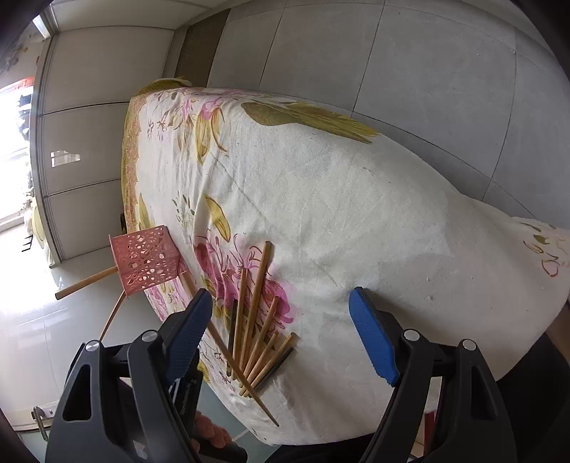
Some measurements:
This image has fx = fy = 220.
Depth check: which is nearer the camera, the surface at 315,283 or the surface at 153,233? The surface at 315,283.
At what distance from the camera does the surface at 342,350 appear? I need it in cm. 13.4 cm.
distance camera the surface at 385,371
I need it in cm. 6.6 cm.
Where along the depth axis is the surface at 434,383, counting from the camera? I need it in cm. 8.6 cm.
